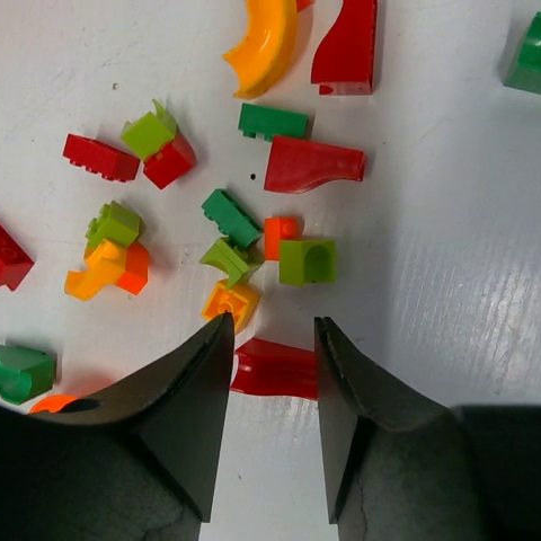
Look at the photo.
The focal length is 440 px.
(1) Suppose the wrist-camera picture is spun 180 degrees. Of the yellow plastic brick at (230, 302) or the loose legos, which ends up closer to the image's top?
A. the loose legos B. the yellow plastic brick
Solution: B.
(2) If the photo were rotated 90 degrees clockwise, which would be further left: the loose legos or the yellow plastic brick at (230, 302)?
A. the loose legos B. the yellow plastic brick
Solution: B.
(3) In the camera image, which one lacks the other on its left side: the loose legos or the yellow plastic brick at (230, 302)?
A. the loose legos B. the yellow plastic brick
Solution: B.
